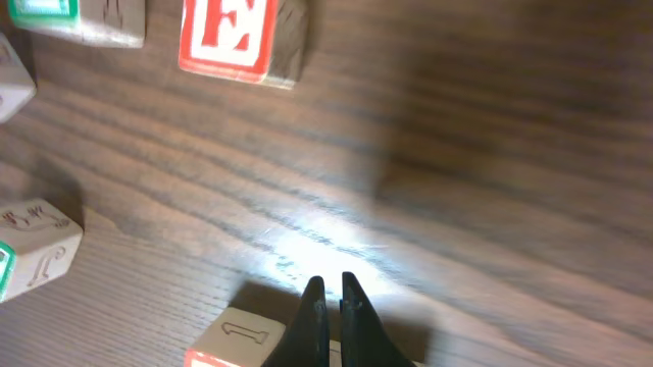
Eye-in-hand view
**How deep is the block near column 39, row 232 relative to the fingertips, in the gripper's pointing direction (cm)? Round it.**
5 centimetres.

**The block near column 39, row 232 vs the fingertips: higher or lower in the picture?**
Higher.

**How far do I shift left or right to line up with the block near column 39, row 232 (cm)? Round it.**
Left 13 centimetres.

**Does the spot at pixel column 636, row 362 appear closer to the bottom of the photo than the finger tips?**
Yes.

